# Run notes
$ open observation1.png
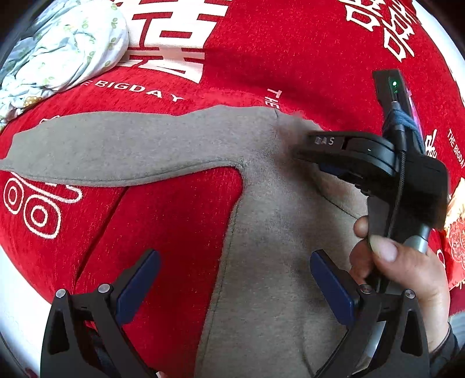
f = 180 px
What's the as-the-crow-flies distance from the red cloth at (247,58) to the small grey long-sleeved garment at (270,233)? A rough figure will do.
around 347 millimeters
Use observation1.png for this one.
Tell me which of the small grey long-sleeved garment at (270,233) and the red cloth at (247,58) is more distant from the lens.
the red cloth
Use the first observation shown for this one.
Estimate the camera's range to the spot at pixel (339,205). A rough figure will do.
around 208 millimeters
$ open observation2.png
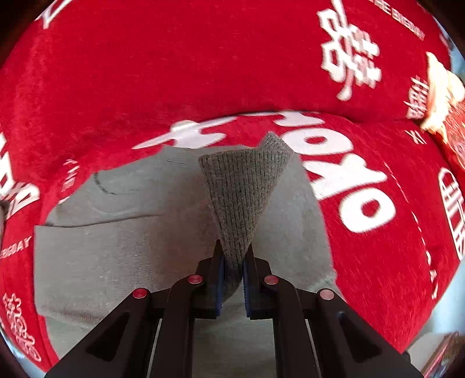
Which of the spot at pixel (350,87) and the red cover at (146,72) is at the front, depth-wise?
the red cover at (146,72)
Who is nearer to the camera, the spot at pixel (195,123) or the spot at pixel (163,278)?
the spot at pixel (163,278)
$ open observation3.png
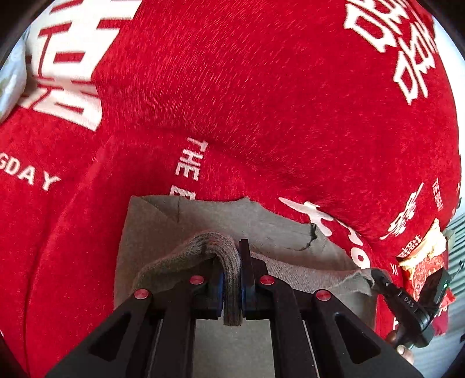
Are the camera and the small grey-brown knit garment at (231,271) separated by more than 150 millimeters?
no
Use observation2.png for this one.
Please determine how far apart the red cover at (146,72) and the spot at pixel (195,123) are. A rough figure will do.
around 126 millimeters
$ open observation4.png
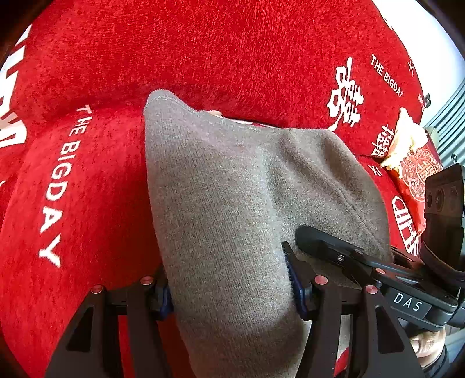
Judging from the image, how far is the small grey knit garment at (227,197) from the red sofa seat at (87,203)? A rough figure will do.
around 161 millimeters
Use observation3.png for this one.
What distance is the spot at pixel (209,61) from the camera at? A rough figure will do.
around 151 millimeters
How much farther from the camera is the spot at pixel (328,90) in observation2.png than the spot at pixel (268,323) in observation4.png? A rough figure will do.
164 millimeters
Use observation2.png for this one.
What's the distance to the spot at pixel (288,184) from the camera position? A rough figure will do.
around 199 millimeters
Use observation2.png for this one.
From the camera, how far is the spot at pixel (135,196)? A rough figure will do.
around 202 millimeters
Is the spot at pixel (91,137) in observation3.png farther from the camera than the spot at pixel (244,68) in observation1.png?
no
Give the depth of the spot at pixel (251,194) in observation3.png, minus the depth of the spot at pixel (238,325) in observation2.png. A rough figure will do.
146 millimeters
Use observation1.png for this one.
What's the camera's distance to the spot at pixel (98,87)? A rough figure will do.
around 213 millimeters
